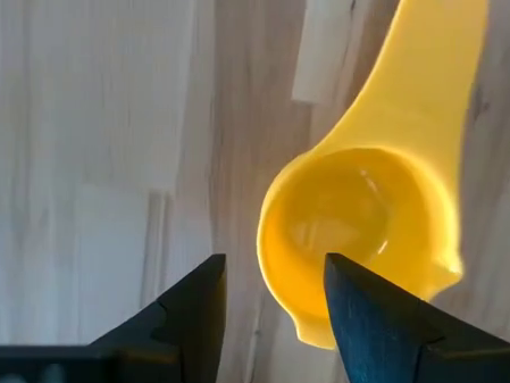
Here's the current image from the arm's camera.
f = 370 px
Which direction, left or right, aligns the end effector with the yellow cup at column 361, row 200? right
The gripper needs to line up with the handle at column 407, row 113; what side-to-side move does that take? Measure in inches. 1.7 inches to the right
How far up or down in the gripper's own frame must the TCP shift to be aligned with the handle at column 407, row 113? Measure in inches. 1.7 inches up
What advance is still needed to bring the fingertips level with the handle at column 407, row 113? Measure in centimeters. about 2.7 centimeters
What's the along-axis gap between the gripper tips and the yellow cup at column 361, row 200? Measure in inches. about 2.3 inches
